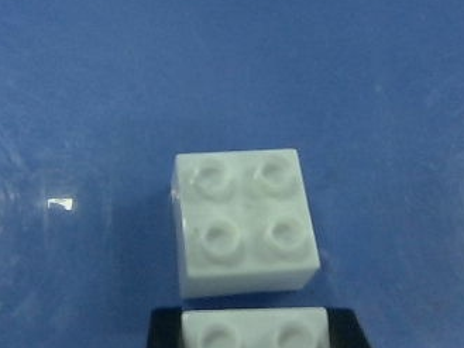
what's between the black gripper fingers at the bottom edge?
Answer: a white studded brick
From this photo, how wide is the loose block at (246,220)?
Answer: About 3.3cm.
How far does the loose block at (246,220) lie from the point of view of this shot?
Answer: About 16.1cm.
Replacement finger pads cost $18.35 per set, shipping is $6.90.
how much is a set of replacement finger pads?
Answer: A set of replacement finger pads costs $18.35.
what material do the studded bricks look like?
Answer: plastic
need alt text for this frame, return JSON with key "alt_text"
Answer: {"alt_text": "Two white studded bricks over a shiny blue surface, one of them between black gripper fingers"}
